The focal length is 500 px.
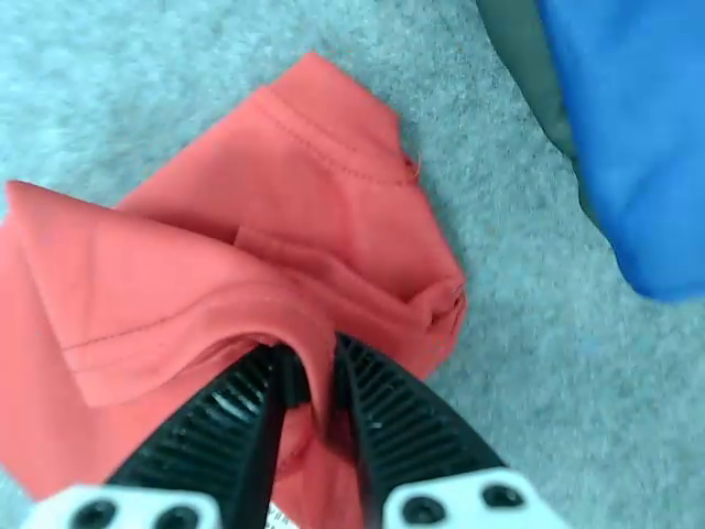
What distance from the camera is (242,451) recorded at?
0.088 metres

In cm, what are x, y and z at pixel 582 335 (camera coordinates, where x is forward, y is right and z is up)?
(20.4, 9.7, -3.1)

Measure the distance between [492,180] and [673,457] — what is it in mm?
140

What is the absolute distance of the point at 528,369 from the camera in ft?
0.668

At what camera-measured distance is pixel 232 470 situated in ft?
0.274

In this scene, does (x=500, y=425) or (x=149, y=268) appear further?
(x=500, y=425)

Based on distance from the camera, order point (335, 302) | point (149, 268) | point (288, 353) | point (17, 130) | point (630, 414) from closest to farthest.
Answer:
1. point (288, 353)
2. point (149, 268)
3. point (335, 302)
4. point (17, 130)
5. point (630, 414)

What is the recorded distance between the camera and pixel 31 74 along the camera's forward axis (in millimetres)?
186

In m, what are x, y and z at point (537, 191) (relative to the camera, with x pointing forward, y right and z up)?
(0.198, 0.077, 0.027)

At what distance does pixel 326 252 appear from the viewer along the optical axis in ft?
0.560

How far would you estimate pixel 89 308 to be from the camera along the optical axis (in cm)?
14.6

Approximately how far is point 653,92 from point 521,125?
0.172 feet

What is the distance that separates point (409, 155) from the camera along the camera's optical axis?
19.2cm

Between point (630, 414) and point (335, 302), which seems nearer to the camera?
point (335, 302)

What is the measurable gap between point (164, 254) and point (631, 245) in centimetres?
14.2

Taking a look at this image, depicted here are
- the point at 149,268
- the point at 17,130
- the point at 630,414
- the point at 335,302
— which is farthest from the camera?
the point at 630,414

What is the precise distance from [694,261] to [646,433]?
0.098 meters

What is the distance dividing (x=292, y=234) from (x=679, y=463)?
18.9cm

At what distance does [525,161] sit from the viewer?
197 millimetres

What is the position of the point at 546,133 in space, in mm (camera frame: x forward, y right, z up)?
(191, 78, 48)

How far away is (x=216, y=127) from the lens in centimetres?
17.2

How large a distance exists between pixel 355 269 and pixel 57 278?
9.1 centimetres
